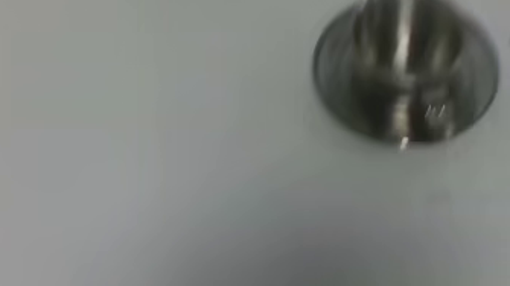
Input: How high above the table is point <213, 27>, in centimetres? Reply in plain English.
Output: Relative to the table, the height of point <213, 27> is 0.0 centimetres.
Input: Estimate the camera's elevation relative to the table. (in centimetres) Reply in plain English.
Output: The lens's height over the table is 41.2 centimetres.
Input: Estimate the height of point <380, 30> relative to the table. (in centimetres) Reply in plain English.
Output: Point <380, 30> is 2.8 centimetres above the table.
